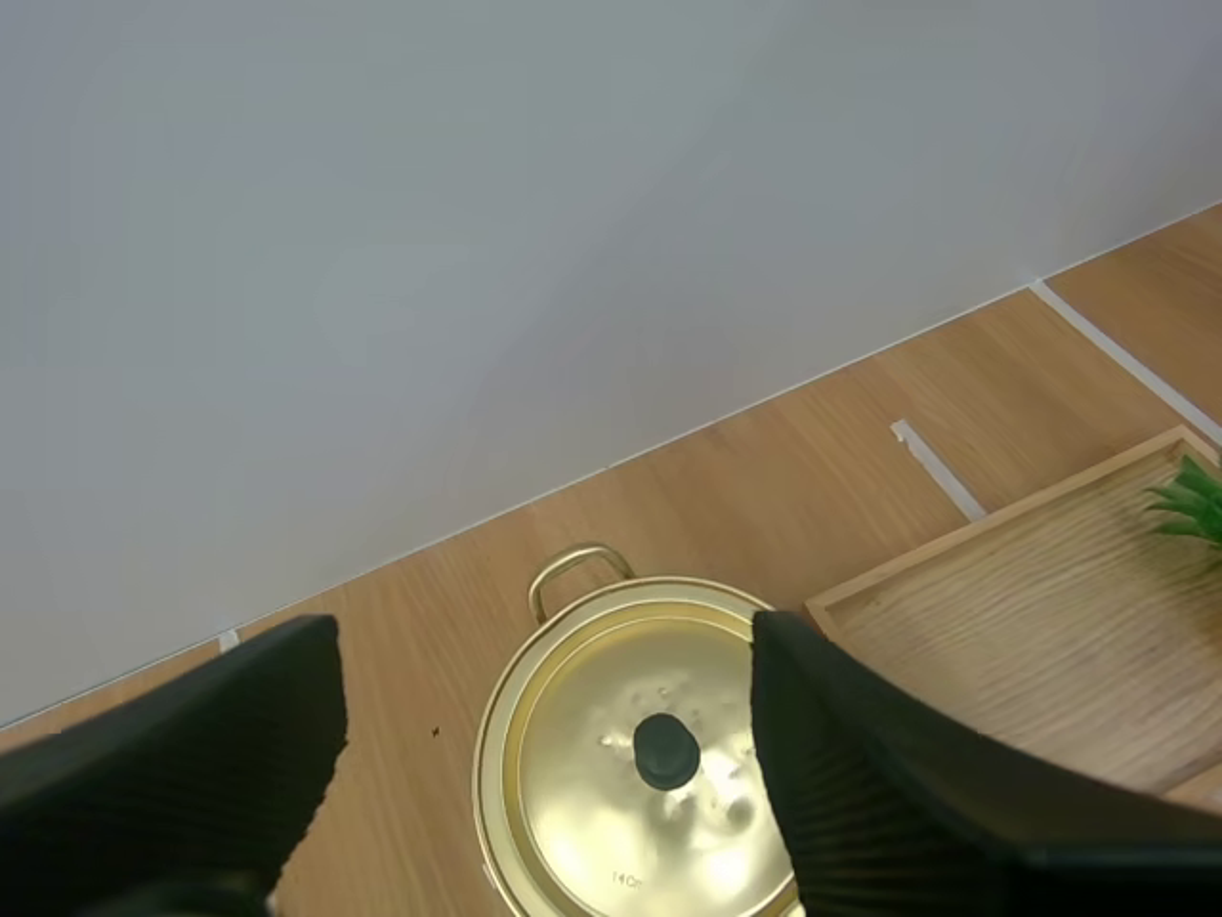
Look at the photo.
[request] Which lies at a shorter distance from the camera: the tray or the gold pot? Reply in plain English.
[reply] Comparing the tray with the gold pot, the nearer to the camera is the gold pot.
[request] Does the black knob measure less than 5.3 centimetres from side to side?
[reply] yes
